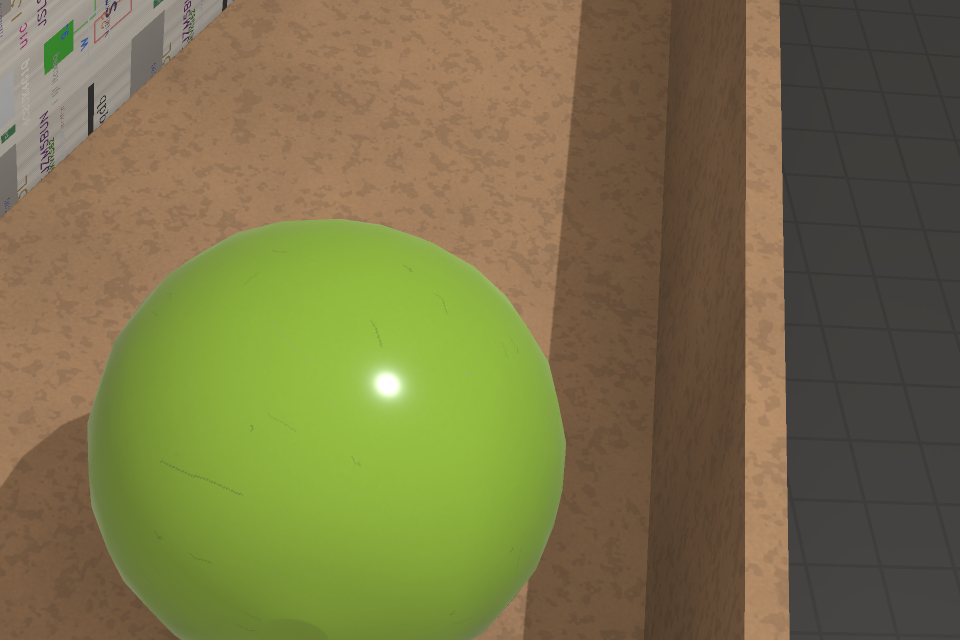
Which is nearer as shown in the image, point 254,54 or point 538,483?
point 538,483

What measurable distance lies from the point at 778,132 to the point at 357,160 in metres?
0.12

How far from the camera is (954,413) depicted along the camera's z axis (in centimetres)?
40.7

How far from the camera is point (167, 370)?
29.1 cm

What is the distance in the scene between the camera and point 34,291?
384mm

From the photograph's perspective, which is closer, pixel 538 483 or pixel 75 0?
pixel 538 483

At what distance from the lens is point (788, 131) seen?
0.46 metres

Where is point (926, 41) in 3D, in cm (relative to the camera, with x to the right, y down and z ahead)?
(11.6, -7.2, 48.9)

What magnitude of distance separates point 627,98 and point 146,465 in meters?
0.20

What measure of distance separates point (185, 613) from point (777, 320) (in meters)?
0.11

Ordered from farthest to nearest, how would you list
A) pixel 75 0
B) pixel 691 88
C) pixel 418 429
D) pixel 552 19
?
pixel 552 19 → pixel 691 88 → pixel 75 0 → pixel 418 429

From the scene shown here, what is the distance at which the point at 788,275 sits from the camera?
42.6 centimetres

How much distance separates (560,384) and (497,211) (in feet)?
0.16

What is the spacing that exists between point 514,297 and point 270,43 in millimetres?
92

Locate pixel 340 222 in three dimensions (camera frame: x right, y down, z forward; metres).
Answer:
(-0.023, -0.016, 0.310)

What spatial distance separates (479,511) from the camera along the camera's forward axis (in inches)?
11.44

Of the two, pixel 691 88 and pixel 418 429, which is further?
pixel 691 88

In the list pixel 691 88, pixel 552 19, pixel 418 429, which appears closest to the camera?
pixel 418 429

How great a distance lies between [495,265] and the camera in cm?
41.0

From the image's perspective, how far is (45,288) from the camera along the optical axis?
0.39 m

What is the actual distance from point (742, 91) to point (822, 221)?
9.4 cm

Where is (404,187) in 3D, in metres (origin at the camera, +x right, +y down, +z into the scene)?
(-0.017, -0.030, 0.421)

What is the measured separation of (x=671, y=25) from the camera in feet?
1.54
